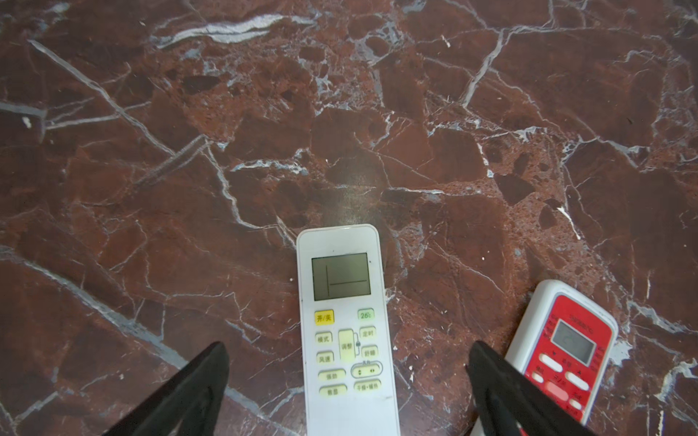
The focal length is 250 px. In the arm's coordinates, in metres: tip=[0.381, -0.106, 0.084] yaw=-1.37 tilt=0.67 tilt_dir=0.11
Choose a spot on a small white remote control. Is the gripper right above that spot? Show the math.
Small white remote control: pixel (347, 351)
Going straight down, the gripper lands at: (338, 326)
Offset right in the image ≈ 0.005 m
Offset up in the image ≈ -0.014 m
Image right, in the arm's axes = (cos(yaw), sin(yaw)) = (cos(-1.37), sin(-1.37)) = (0.199, -0.980)
Image up, in the arm's axes = (-sin(yaw), cos(yaw)) = (0.980, 0.199)
Move = offset right * image right + offset up * image up = 0.005 * (0.199, -0.980) + (-0.014) * (0.980, 0.199) = (-0.013, -0.008) m
New position = tip + move = (0.381, -0.106) + (-0.013, -0.008) = (0.368, -0.114) m
Length of the move = sqrt((-0.013)^2 + (-0.008)^2) = 0.015 m
Lined up (within 0.02 m)? 0.015 < 0.02, so yes
